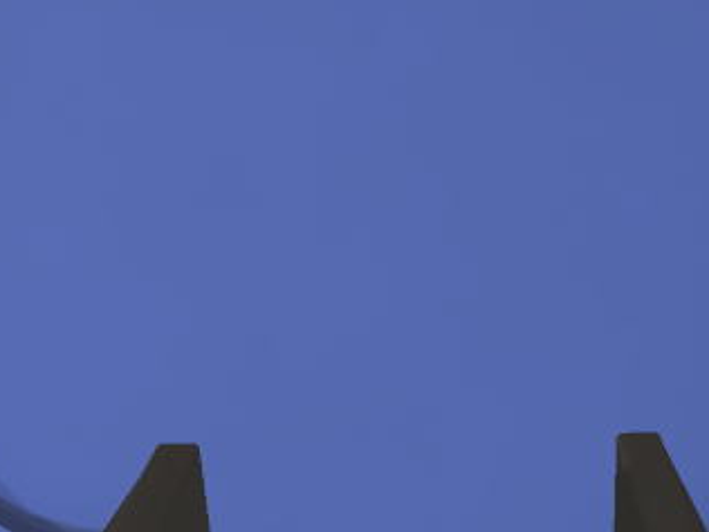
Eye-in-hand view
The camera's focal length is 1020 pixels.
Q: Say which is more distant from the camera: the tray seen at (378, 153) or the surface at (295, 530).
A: surface at (295, 530)
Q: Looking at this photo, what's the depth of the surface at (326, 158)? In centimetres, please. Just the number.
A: 28
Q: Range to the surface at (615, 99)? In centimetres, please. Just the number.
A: 27
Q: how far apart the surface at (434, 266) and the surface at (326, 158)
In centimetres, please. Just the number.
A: 4
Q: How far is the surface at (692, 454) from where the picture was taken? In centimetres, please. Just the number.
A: 31
